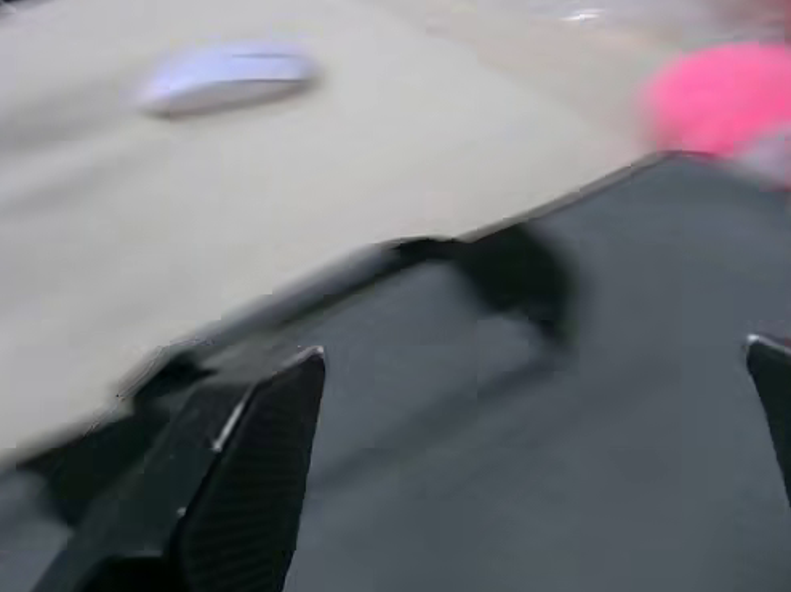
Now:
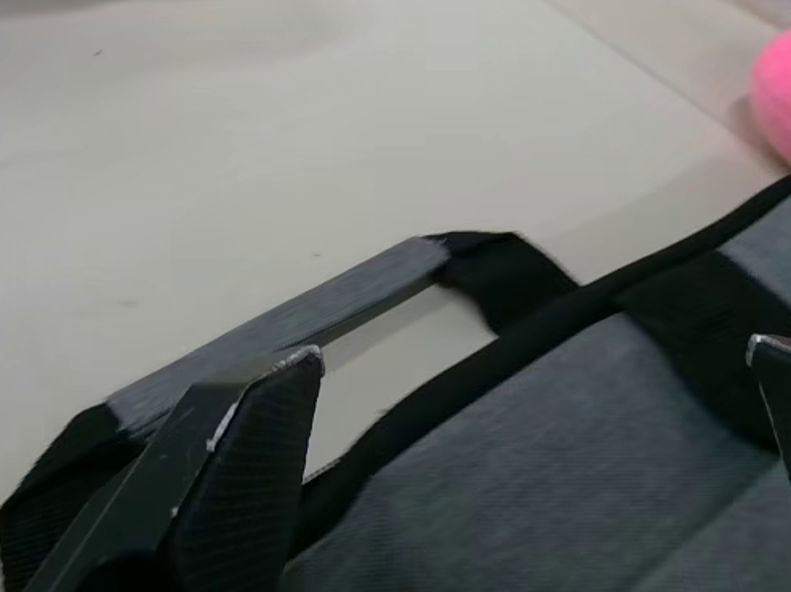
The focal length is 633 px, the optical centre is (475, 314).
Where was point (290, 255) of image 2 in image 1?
[303, 258]
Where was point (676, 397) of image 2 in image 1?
[469, 300]
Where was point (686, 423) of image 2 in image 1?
[469, 313]
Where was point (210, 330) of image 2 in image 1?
[248, 301]
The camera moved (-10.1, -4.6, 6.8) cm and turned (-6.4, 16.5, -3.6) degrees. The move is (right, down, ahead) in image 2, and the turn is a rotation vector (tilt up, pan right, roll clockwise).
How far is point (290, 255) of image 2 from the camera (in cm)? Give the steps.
Same point in image 1: (303, 258)
Lens distortion: small
With the camera's turn undone = (303, 258) rotated by (6.4, -16.5, 3.6) degrees = (85, 154)
Disparity in x = 85 − 290 = -205 px
Pixels from centre = 85 − 475 = -390 px
Depth = (focal length × move right − pixels from centre × move ahead) ÷ disparity = (633 × (-10.1) − (-390) × 6.8) ÷ (-205) = (-6393.3 − (-2652)) ÷ (-205) = -3741.3 ÷ (-205) = 18.3 cm
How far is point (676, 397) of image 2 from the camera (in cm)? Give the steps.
Same point in image 1: (469, 300)
Lens distortion: small
With the camera's turn undone = (469, 300) rotated by (6.4, -16.5, 3.6) degrees = (283, 220)
Disparity in x = 283 − 676 = -393 px
Pixels from centre = 283 − 475 = -192 px
Depth = (focal length × move right − pixels from centre × move ahead) ÷ disparity = (633 × (-10.1) − (-192) × 6.8) ÷ (-393) = (-6393.3 − (-1305.6)) ÷ (-393) = -5087.7 ÷ (-393) = 12.9 cm
